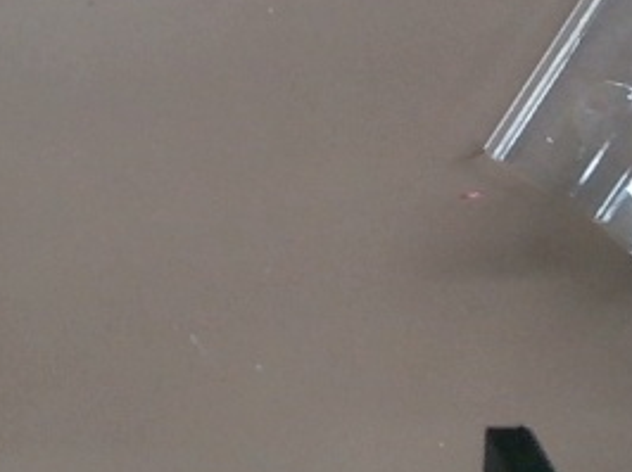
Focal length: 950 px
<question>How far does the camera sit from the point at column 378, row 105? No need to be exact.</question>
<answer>Approx. 59 centimetres</answer>
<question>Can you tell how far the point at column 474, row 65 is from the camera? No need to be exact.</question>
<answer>Approx. 59 centimetres</answer>
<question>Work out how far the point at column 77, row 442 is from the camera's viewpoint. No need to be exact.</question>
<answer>Approx. 67 centimetres</answer>
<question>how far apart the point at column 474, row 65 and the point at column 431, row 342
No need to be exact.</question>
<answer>Approx. 19 centimetres</answer>
